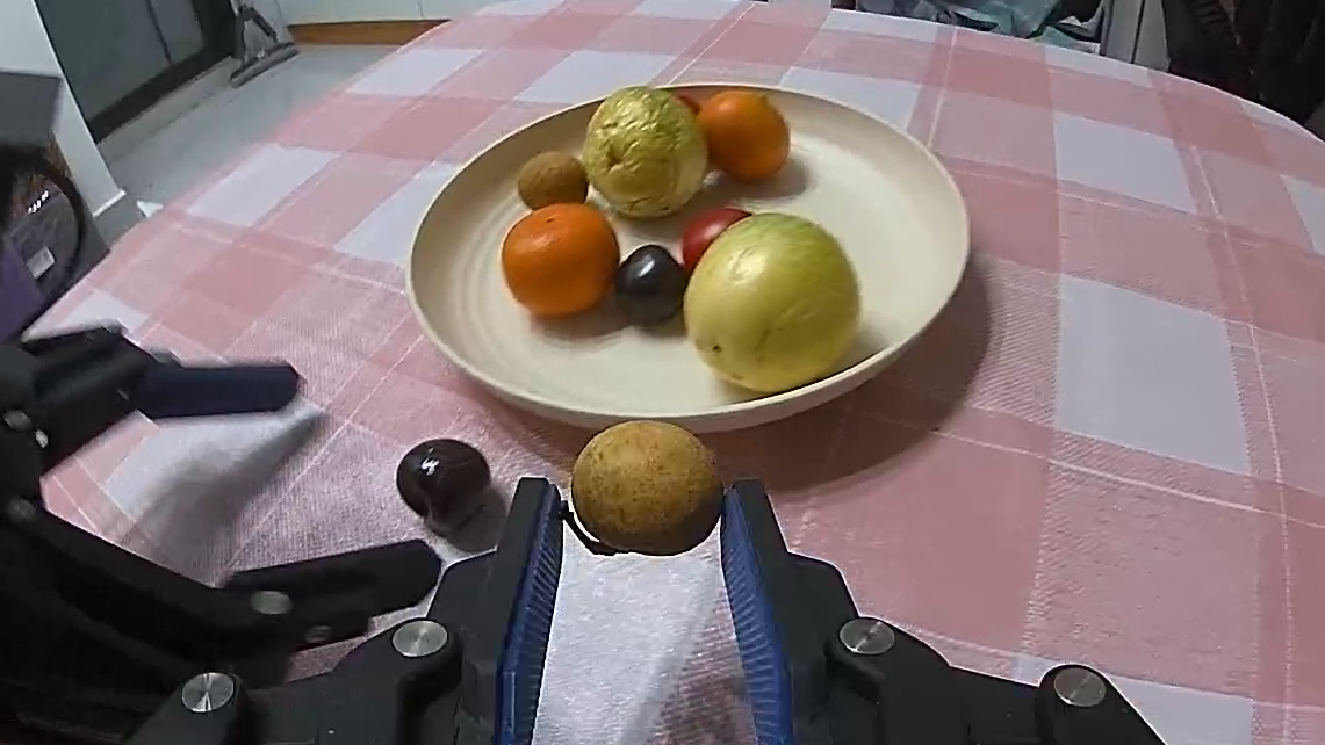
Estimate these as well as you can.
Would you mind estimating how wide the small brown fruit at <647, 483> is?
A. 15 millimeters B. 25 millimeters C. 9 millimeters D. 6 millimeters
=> B
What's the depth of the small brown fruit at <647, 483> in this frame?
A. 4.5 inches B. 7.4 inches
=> A
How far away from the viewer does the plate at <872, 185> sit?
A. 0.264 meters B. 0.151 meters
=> A
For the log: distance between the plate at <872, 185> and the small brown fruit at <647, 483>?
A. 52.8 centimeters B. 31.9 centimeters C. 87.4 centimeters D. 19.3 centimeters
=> D
